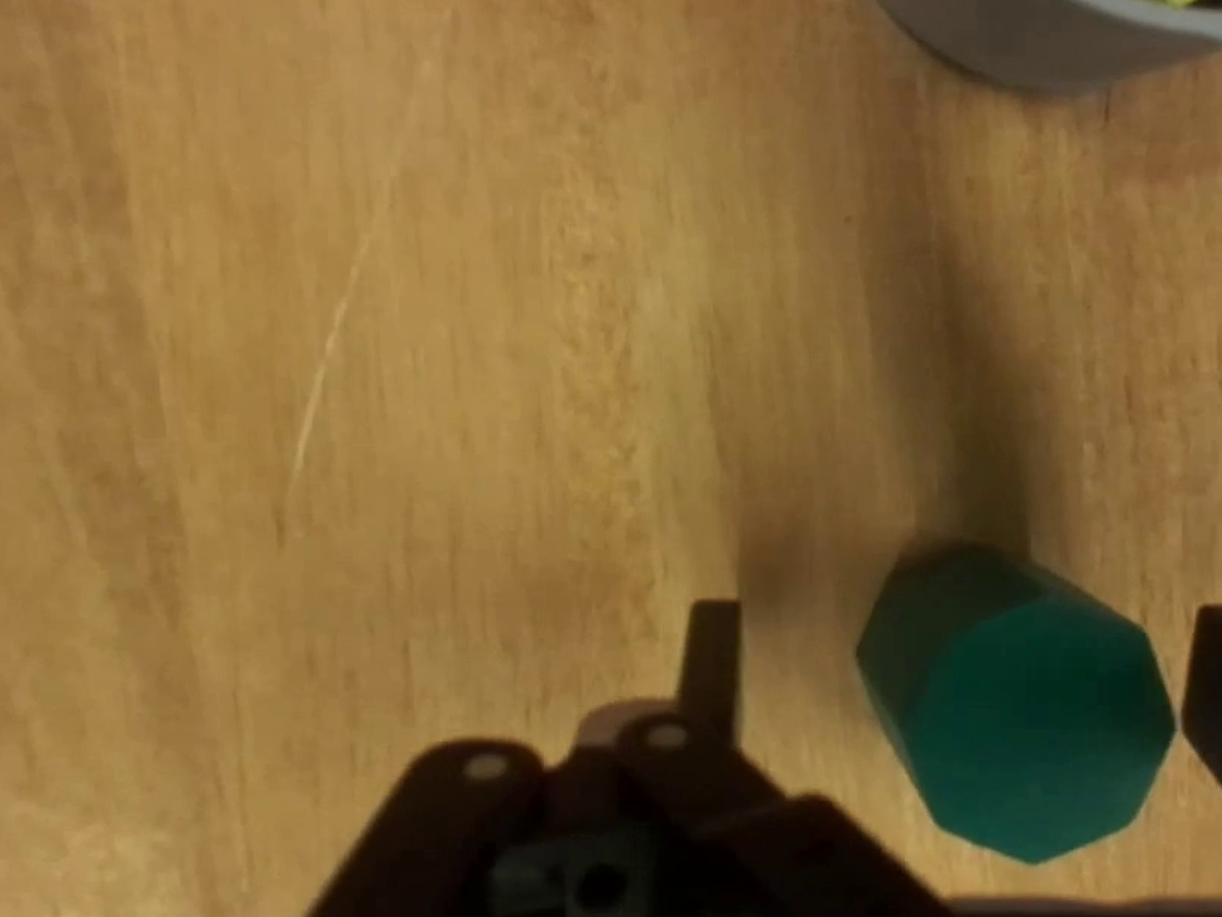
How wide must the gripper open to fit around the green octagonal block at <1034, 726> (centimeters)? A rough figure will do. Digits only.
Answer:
5
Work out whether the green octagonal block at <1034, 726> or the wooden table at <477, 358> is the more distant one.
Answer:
wooden table
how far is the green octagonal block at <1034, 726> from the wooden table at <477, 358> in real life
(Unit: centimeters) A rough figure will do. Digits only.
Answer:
10
